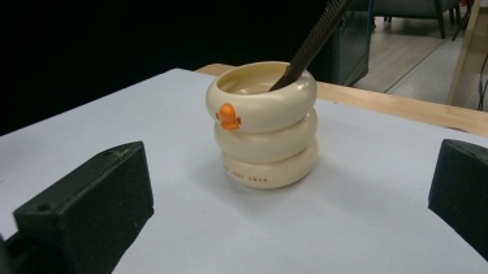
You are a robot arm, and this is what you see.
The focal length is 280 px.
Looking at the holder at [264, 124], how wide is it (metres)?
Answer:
0.096 m
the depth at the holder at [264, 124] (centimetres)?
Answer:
23.1 cm
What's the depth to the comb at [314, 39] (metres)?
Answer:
0.220 m
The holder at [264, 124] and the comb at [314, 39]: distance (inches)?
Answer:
3.0 in
